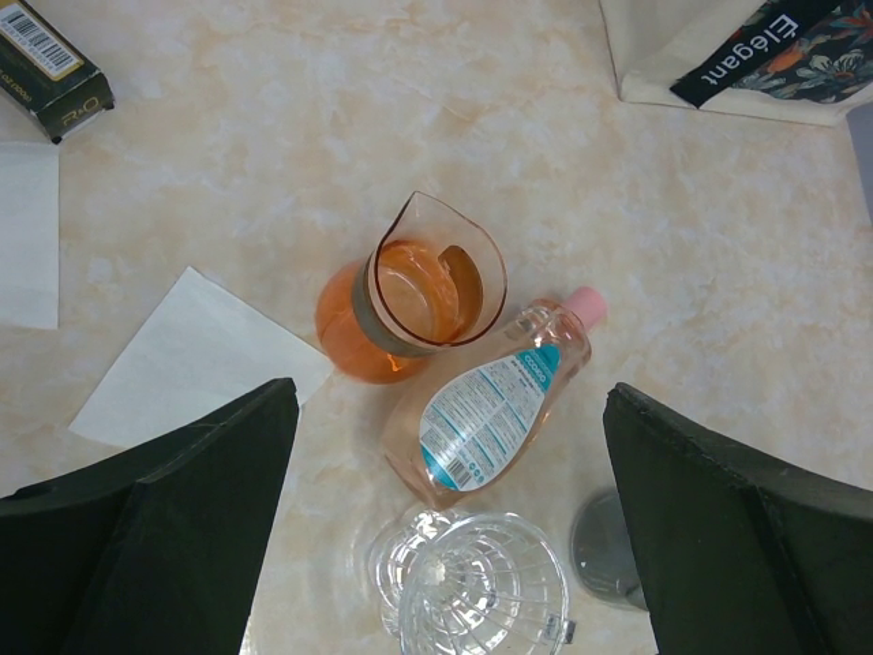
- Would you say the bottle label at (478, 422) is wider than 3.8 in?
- No.
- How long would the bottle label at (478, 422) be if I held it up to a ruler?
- 4.9 in.
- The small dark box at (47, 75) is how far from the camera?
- 11.6 in.
